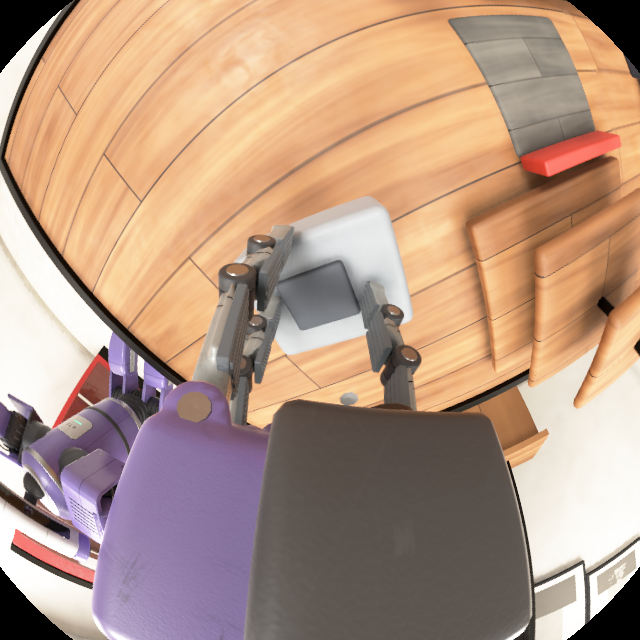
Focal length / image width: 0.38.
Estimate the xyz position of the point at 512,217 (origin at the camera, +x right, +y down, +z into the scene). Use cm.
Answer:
(22.8, -12.2, 20.7)

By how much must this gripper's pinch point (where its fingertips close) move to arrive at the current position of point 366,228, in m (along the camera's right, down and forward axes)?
(0.027, -0.045, -0.008)

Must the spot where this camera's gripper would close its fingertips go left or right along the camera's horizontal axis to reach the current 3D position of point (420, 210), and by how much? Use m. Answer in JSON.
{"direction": "right", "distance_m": 0.116}

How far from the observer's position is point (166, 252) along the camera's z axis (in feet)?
0.948

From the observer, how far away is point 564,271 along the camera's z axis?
165 mm

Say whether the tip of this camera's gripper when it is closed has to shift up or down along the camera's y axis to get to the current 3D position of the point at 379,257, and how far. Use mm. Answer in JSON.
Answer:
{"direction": "up", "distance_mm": 29}

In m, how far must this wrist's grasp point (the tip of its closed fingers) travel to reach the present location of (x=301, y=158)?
0.175

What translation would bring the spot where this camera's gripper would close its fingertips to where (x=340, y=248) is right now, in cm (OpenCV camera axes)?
(1.1, -3.4, 0.1)

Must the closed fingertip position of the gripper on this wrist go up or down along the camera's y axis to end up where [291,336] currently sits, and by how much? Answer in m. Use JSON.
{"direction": "down", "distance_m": 0.027}

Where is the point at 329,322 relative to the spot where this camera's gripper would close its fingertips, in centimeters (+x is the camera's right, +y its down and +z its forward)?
(0.4, 1.5, 3.0)

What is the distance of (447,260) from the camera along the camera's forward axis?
28.8 centimetres

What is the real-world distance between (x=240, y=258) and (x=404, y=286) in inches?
4.80

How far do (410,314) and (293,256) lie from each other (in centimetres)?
10.1

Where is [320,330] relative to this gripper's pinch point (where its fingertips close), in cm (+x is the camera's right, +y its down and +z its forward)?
(-0.2, 2.1, 4.3)

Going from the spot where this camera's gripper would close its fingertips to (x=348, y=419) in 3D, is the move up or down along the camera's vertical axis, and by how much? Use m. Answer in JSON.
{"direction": "down", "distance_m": 0.023}

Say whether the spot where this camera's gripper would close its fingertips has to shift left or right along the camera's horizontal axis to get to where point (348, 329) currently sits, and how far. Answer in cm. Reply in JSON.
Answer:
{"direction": "right", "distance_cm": 2.0}

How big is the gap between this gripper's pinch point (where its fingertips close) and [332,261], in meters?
0.028

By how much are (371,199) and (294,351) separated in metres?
0.141

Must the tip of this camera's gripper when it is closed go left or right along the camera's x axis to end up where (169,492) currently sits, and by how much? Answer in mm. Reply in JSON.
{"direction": "left", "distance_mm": 27}

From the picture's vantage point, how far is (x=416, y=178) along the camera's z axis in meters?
0.227
